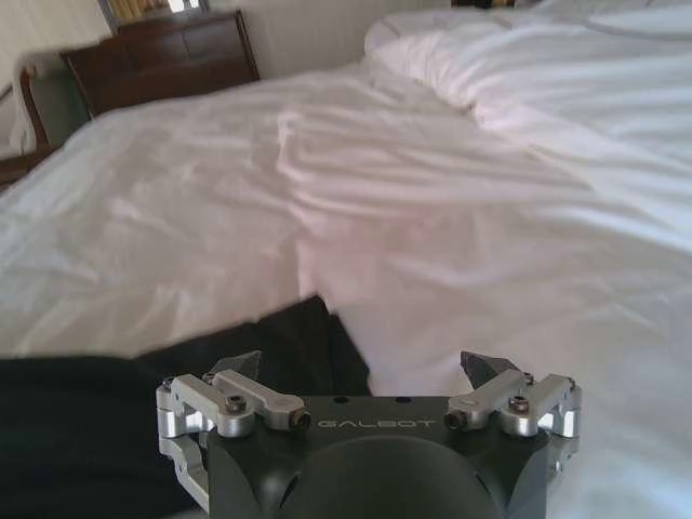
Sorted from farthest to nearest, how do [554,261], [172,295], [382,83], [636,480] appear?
[382,83], [172,295], [554,261], [636,480]

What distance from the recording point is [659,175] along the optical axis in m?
0.37

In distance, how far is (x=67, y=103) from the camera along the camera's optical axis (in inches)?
111.72

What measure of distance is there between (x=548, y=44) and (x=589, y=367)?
54.0 centimetres

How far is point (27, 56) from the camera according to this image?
7.903ft

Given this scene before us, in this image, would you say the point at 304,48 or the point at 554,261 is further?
the point at 304,48

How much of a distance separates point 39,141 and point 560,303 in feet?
10.31

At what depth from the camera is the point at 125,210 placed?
26.63 inches

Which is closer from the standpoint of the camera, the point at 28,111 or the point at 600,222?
the point at 600,222

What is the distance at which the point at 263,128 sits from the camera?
94.5 cm

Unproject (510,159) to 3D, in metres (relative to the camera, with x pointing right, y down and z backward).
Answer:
(0.221, -0.136, -0.552)

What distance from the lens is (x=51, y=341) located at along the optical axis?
416 millimetres

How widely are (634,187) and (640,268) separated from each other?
10.1 cm

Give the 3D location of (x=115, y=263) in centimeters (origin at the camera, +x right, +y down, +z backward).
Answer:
(-29.4, 0.0, -54.7)

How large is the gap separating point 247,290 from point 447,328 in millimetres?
219

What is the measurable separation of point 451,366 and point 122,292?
15.11 inches

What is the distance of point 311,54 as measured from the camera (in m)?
3.28

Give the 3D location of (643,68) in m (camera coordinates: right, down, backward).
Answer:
(0.330, -0.213, -0.459)

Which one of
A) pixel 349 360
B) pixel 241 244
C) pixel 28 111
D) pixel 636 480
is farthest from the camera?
pixel 28 111

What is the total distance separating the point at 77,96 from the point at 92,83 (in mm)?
305

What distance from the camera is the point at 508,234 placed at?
411 mm

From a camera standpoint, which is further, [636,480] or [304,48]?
[304,48]

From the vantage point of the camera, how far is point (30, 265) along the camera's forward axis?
560 millimetres
